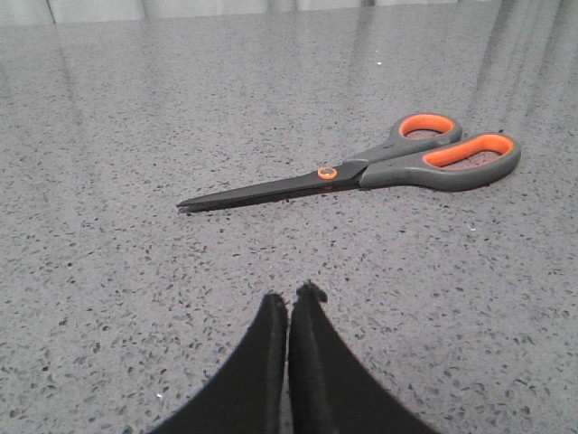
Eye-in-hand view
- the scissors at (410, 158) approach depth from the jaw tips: 14.4 centimeters.
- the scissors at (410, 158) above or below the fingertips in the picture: Above.
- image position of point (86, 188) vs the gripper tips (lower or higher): Higher.
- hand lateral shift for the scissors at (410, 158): Right 7.0 centimeters.
